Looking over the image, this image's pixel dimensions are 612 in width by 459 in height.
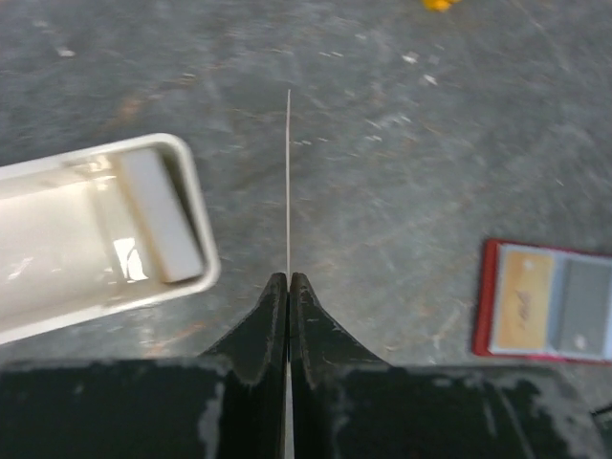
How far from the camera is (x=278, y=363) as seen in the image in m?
0.073

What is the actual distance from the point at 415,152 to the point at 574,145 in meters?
0.167

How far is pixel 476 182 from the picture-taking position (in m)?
0.369

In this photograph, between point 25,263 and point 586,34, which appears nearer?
point 25,263

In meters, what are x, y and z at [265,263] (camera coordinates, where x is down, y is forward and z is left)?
(0.026, 0.322, 0.032)

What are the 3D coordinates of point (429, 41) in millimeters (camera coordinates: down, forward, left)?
(-161, 357, -106)

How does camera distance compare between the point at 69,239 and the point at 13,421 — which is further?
the point at 69,239

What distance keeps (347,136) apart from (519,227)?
0.182 metres

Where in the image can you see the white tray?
[203, 239]

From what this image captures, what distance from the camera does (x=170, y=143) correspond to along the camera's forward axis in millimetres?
295

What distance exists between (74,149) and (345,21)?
233mm

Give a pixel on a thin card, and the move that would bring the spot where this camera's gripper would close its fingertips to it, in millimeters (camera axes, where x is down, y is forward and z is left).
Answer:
[288,212], offset (-32, 178, 8)

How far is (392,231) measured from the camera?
0.349m

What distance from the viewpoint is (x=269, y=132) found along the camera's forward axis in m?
0.323

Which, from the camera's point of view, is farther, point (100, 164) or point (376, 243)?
point (376, 243)

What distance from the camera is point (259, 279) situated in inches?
12.65

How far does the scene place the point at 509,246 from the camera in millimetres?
367

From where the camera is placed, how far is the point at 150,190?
251mm

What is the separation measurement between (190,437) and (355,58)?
13.79 inches
